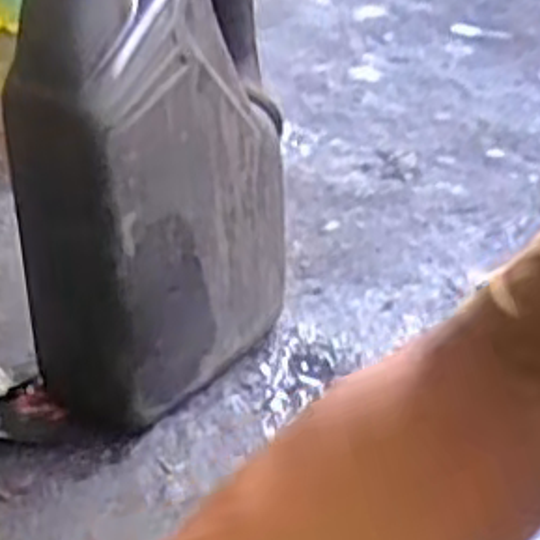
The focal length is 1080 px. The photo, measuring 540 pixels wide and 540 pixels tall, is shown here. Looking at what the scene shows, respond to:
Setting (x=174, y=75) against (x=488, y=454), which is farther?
(x=174, y=75)

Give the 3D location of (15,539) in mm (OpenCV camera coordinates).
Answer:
(-167, 177, 694)

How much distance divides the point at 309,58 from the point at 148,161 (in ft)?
2.414

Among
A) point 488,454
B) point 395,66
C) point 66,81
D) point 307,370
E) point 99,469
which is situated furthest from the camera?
point 395,66

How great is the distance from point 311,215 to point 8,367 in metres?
0.342

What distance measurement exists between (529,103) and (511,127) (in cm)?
6.8

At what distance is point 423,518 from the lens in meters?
0.357

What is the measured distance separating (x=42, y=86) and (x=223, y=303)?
0.235m

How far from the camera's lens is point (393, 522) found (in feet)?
1.173

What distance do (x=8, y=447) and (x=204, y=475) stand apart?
0.144 metres

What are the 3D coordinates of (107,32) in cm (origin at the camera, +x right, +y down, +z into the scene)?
(-9.7, -14.1, 64.1)

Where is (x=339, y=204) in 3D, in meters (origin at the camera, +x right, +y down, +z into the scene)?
(0.067, -0.064, 1.063)

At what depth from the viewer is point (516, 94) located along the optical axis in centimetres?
127.4

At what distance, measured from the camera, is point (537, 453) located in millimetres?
353

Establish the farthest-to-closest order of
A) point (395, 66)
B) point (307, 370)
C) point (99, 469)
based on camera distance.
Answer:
point (395, 66) → point (307, 370) → point (99, 469)

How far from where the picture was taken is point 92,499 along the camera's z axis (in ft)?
2.396

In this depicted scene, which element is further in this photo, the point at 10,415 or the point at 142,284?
the point at 10,415

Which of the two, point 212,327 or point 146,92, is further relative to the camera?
point 212,327

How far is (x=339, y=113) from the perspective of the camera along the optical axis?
1242 millimetres

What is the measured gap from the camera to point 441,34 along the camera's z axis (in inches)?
55.95

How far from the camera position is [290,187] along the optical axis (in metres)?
1.085

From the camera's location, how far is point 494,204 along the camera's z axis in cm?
107.8

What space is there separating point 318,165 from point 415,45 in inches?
13.09
